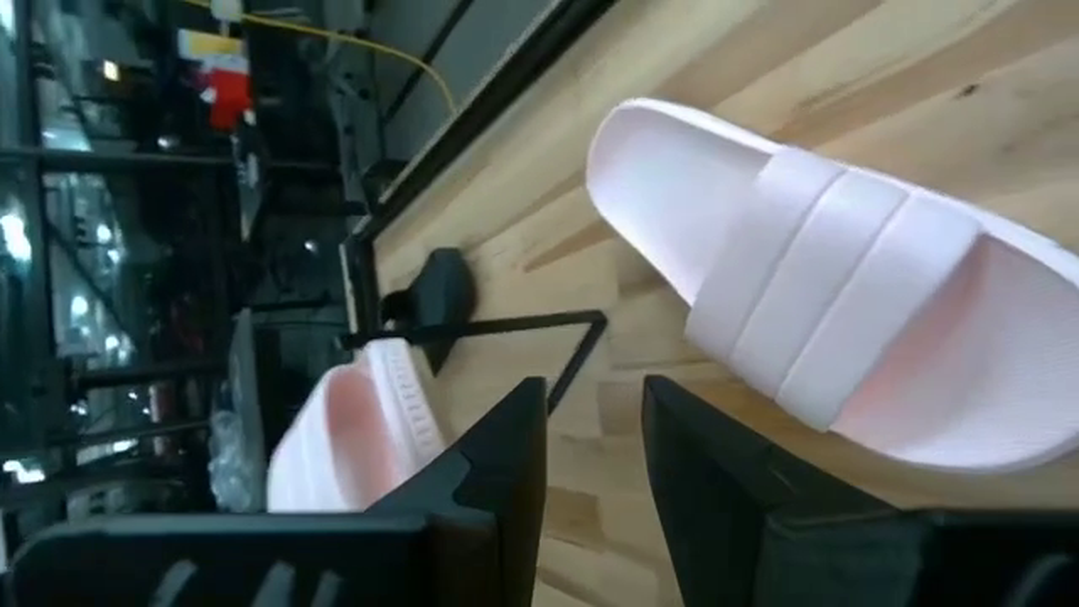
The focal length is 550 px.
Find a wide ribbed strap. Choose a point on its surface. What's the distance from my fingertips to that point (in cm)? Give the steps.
Where the fingertips would meet: at (602, 398), depth ≈ 10.9 cm
Wide ribbed strap: at (845, 247), depth ≈ 18.8 cm
Forward = object depth - fingertip depth = 18.8 - 10.9 = 7.9 cm
Right of the fingertips ≈ 9.2 cm
Down from the fingertips ≈ -3.9 cm
Distance = √(forward² + right² + down²) = √(7.9² + 9.2² + (-3.9)²) = 12.7 cm
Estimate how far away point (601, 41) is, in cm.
36.6
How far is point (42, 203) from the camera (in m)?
3.167
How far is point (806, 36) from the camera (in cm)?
24.8
